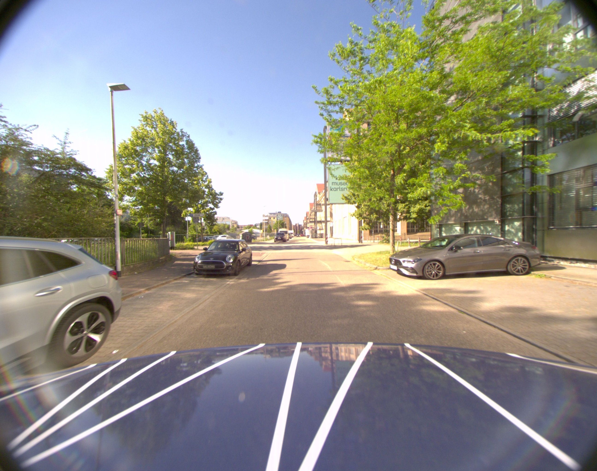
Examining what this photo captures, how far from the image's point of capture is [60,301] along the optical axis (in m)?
2.41

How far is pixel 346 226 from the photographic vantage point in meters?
45.0

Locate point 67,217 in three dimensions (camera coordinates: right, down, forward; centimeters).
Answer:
(-803, -69, 724)

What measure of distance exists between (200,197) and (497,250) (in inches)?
838

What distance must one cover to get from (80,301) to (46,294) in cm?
35

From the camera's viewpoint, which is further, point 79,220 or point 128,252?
point 128,252

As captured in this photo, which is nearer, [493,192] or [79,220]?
[79,220]

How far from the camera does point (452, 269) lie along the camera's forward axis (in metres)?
6.63

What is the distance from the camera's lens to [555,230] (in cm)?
847

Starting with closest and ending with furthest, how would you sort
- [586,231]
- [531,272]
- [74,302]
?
[74,302] → [531,272] → [586,231]

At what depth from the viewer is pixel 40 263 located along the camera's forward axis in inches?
94.4

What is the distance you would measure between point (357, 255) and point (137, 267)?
1269 cm

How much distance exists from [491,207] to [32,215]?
19.1 metres

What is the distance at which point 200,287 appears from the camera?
7.09 metres

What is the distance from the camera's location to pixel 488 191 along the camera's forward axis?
10.6 m

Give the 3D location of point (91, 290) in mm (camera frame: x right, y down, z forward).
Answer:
(-2778, 702, 2799)

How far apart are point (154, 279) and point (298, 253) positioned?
446 inches

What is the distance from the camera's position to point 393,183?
11.8m

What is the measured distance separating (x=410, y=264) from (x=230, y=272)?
6386mm

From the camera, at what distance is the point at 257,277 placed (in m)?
8.76

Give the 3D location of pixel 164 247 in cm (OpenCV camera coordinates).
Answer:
(-758, 55, 1179)

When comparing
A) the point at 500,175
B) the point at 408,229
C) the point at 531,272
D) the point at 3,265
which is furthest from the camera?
the point at 408,229

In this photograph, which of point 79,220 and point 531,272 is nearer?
point 531,272
